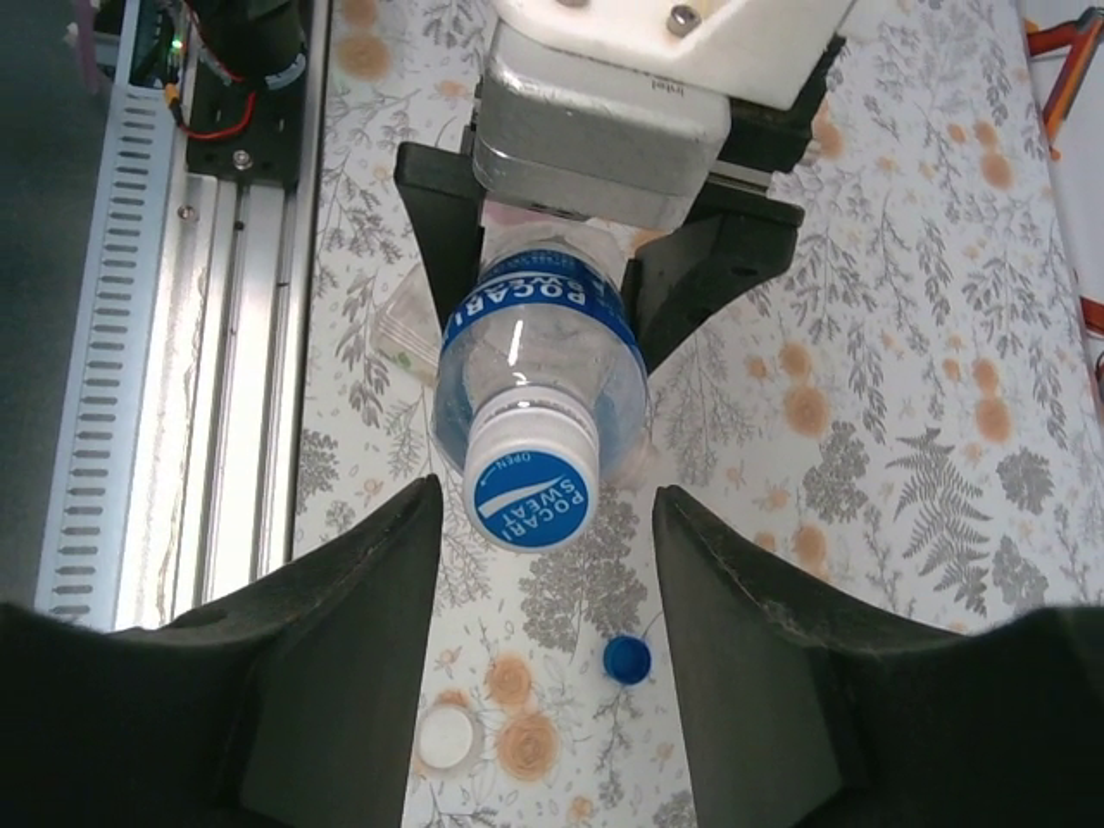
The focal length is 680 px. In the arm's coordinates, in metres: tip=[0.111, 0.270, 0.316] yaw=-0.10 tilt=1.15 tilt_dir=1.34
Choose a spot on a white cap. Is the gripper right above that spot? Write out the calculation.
White cap: at (530, 470)
Going straight down, the gripper lands at: (547, 498)
Gap right in the picture ≈ -0.006 m
Gap up in the picture ≈ 0.004 m
Picture right, in the arm's axes = (cos(yaw), sin(yaw)) = (cos(-0.10), sin(-0.10)) = (0.995, -0.100)
Picture up, in the arm's axes = (-sin(yaw), cos(yaw)) = (0.100, 0.995)
Move = gap right × picture right + gap up × picture up = -0.006 × (0.995, -0.100) + 0.004 × (0.100, 0.995) = (-0.006, 0.005) m
Goal = tip + move = (0.111, 0.270) + (-0.006, 0.005) = (0.105, 0.275) m
Length of the move = √((-0.006)² + 0.005²) = 0.008 m
Lined up (within 0.02 m)? 0.008 < 0.02, so yes
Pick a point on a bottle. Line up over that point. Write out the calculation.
Bottle: at (542, 380)
Going straight down, the gripper lands at: (547, 498)
Gap right in the picture ≈ 0.001 m
Gap up in the picture ≈ 0.030 m
Picture right, in the arm's axes = (cos(yaw), sin(yaw)) = (cos(-0.10), sin(-0.10)) = (0.995, -0.100)
Picture up, in the arm's axes = (-sin(yaw), cos(yaw)) = (0.100, 0.995)
Move = gap right × picture right + gap up × picture up = 0.001 × (0.995, -0.100) + 0.030 × (0.100, 0.995) = (0.004, 0.030) m
Goal = tip + move = (0.111, 0.270) + (0.004, 0.030) = (0.115, 0.300) m
Length of the move = √(0.004² + 0.030²) = 0.030 m
Lined up before the move (within 0.02 m)? 0.030 ≥ 0.02, so no
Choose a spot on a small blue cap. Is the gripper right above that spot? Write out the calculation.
Small blue cap: at (627, 659)
Going straight down, the gripper lands at: (547, 498)
Gap right in the picture ≈ 0.145 m
Gap up in the picture ≈ -0.063 m
Picture right, in the arm's axes = (cos(yaw), sin(yaw)) = (cos(-0.10), sin(-0.10)) = (0.995, -0.100)
Picture up, in the arm's axes = (-sin(yaw), cos(yaw)) = (0.100, 0.995)
Move = gap right × picture right + gap up × picture up = 0.145 × (0.995, -0.100) + (-0.063) × (0.100, 0.995) = (0.138, -0.077) m
Goal = tip + move = (0.111, 0.270) + (0.138, -0.077) = (0.249, 0.193) m
Length of the move = √(0.138² + (-0.077)²) = 0.158 m
Lined up (within 0.02 m)? 0.158 ≥ 0.02, so no
